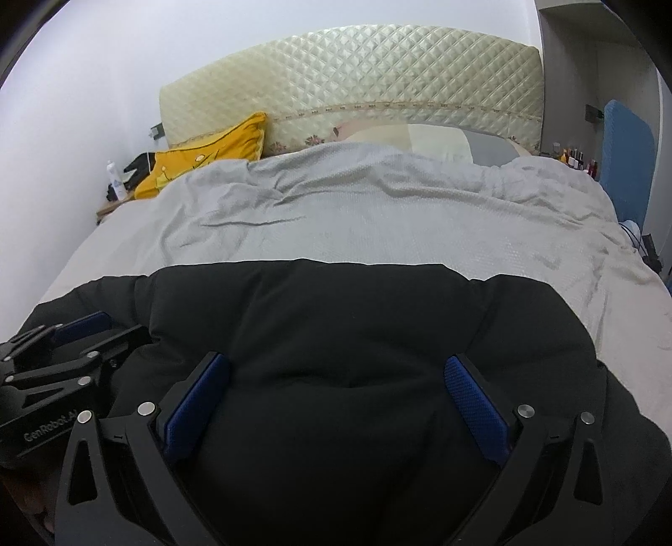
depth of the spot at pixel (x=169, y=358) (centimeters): 12
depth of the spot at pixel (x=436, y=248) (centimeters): 35
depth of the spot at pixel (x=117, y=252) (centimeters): 46
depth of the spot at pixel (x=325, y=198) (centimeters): 49
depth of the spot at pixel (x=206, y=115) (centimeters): 88
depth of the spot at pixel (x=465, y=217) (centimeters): 39
